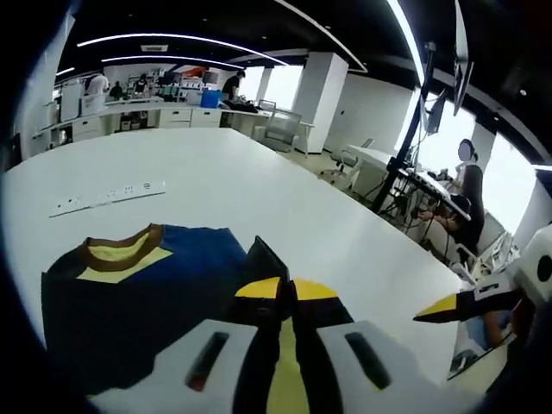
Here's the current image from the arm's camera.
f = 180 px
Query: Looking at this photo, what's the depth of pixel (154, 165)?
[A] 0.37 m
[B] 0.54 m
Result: A
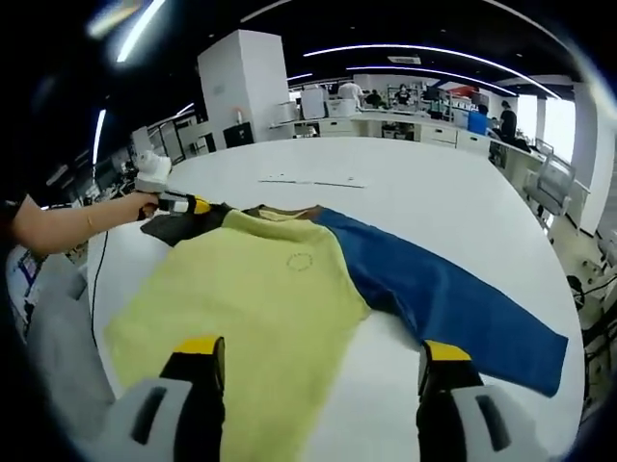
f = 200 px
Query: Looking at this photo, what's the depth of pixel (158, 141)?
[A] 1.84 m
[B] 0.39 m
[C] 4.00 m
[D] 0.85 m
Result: C
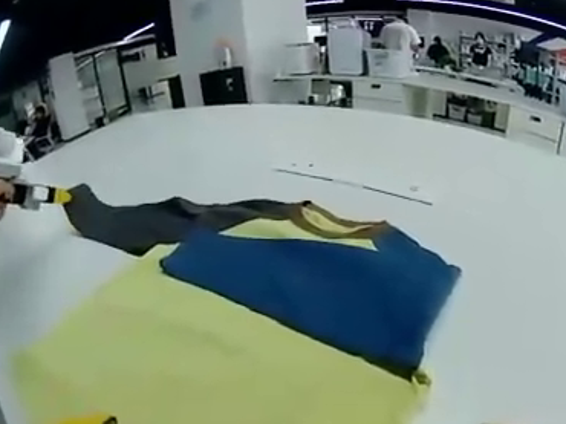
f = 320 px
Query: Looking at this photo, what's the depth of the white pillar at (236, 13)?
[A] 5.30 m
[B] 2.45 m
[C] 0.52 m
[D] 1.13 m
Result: B
